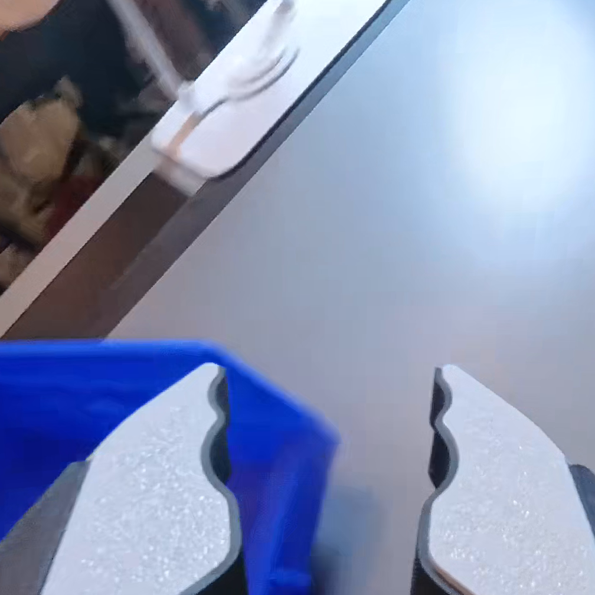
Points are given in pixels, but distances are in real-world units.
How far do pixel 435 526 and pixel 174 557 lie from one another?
0.041 metres

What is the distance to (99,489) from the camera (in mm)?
82

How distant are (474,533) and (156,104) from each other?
2.608m

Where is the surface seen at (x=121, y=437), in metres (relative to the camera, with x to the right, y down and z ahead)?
(-0.036, 0.029, 0.096)

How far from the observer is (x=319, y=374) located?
0.862ft

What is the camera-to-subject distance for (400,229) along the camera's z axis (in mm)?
294

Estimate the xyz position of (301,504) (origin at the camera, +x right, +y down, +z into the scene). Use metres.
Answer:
(0.001, 0.083, 0.175)

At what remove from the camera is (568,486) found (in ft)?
0.252

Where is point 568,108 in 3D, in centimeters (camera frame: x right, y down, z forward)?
(15.0, -9.8, 28.1)

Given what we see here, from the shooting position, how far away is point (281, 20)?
0.509 meters

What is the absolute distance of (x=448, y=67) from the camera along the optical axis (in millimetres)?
356

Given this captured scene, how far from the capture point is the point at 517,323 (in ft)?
0.722

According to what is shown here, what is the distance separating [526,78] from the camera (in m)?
0.311

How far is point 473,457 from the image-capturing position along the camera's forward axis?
85mm
